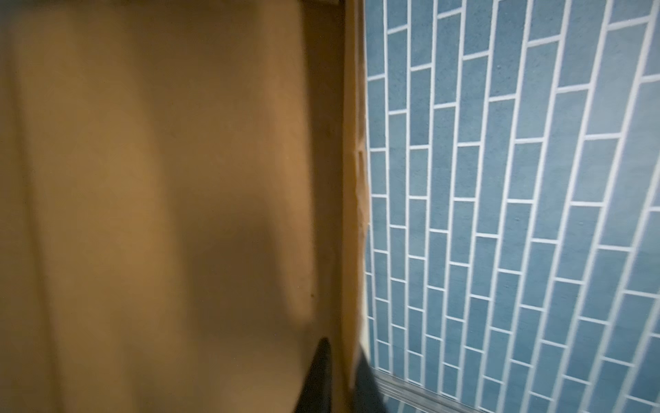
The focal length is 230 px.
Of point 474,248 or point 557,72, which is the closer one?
point 557,72

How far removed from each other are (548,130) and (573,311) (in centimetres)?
29.5

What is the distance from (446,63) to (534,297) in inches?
16.51

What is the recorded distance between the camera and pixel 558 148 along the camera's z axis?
1.158 feet

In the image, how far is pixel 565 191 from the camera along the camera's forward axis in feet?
1.190

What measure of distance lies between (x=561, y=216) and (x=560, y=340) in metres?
0.226

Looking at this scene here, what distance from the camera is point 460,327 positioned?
1.677 feet

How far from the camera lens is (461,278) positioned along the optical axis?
18.82 inches

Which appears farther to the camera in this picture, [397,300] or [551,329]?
[397,300]

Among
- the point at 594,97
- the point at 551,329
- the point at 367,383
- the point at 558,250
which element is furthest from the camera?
the point at 551,329

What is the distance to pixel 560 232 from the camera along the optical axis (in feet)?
1.248

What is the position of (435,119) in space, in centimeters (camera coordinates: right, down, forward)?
(18.0, -16.2, 42.0)

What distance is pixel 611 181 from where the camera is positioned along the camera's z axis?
1.104ft

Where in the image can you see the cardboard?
(161, 196)

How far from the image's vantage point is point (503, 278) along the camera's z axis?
1.445 feet

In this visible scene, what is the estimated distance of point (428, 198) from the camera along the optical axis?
1.522ft

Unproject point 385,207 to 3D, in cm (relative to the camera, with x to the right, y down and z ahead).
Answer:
(11.1, -1.7, 51.3)

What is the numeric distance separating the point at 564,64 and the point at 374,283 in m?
0.494
